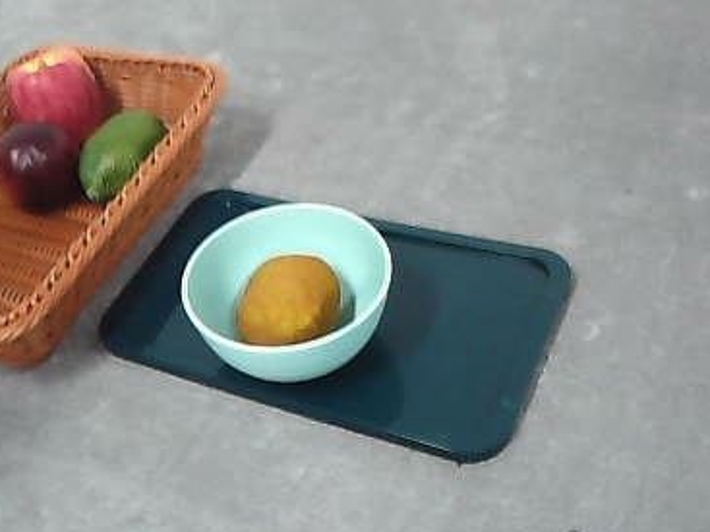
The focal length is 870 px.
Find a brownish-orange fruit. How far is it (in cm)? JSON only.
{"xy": [291, 298], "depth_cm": 49.2}
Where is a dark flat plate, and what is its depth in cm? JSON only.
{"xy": [471, 347], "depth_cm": 50.5}
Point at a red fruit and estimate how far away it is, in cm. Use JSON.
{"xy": [59, 91], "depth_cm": 64.6}
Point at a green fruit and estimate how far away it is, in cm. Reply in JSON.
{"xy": [118, 149], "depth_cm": 60.6}
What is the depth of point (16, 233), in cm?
64.3
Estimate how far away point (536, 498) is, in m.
0.439
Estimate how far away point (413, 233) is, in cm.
57.3
